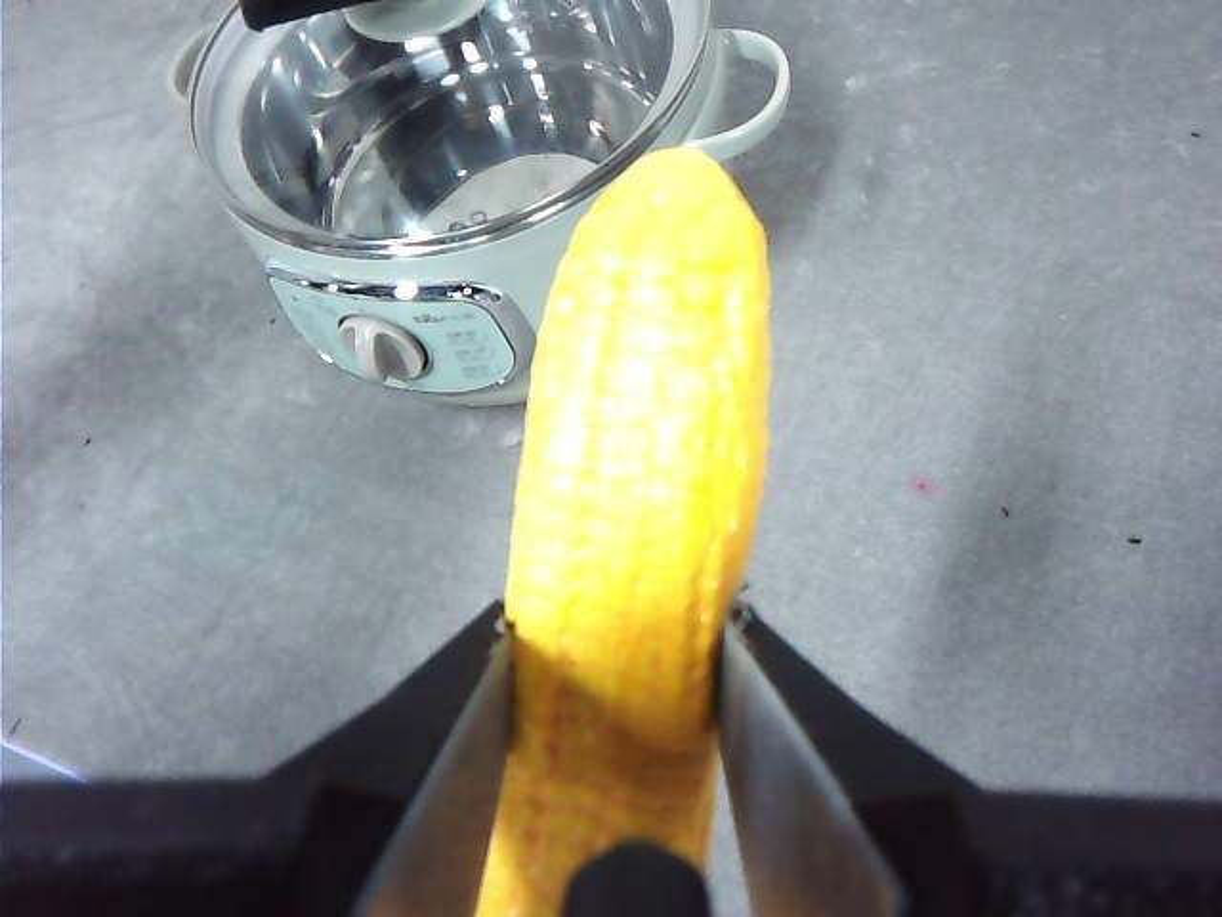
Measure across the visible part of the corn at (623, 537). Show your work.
Real size ≈ 3.2 cm
Opposite edges: (514, 523), (747, 554)
Size in the image = sqrt((747 - 514)^2 + (554 - 523)^2) = 235 px
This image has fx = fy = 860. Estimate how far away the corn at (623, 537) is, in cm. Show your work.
Depth = focal length * real size / size in the image = 860 * 3.2 / 235 = 11.7 cm
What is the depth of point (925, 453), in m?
0.409
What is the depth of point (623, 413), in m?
0.112
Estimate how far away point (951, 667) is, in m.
0.366
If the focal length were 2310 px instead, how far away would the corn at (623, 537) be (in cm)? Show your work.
Depth = focal length * real size / size in the image = 2310 * 3.2 / 235 = 31.5 cm
